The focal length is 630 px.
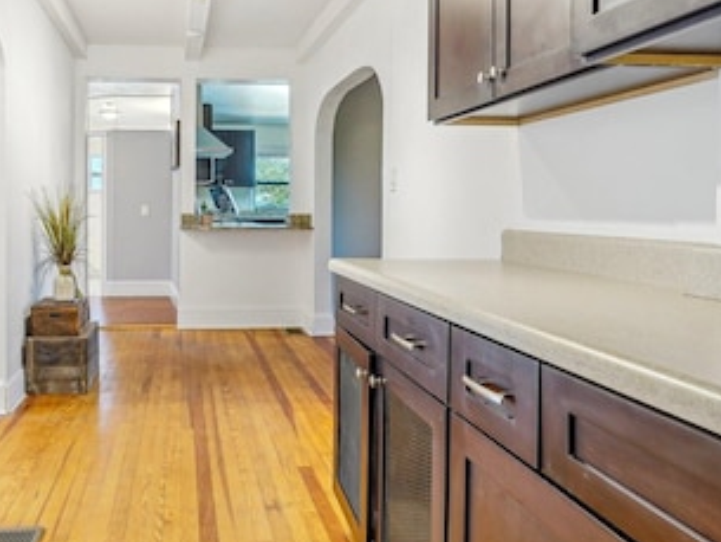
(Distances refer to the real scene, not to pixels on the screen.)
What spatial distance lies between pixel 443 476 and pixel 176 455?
1.76 metres

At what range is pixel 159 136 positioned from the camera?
769 cm

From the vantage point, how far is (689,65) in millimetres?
1407

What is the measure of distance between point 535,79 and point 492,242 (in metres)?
0.98

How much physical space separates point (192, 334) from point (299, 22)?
275cm

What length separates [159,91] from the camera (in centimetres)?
651

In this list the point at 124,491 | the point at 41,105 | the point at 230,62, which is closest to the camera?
the point at 124,491

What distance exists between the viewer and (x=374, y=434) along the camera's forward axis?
1.90 meters

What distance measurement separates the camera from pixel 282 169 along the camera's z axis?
5907 millimetres

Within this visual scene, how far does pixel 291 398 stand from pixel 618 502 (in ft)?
9.81

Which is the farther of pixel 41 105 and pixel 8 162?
pixel 41 105

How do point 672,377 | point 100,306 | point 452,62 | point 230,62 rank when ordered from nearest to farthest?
point 672,377, point 452,62, point 230,62, point 100,306

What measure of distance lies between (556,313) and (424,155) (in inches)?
80.2

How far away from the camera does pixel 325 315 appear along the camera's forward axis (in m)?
5.53

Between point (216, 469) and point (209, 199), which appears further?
point (209, 199)

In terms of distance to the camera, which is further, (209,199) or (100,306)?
(100,306)

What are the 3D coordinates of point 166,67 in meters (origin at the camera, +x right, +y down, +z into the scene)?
(-1.74, -1.81, 5.29)

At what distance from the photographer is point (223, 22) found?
15.3ft

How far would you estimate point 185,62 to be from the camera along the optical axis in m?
5.33

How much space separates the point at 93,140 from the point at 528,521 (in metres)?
8.20

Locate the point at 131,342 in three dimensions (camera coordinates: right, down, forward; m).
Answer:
(-1.92, 0.59, 5.06)

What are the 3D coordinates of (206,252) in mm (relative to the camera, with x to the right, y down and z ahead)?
(-1424, -177, 5608)

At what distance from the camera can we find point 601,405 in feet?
3.09
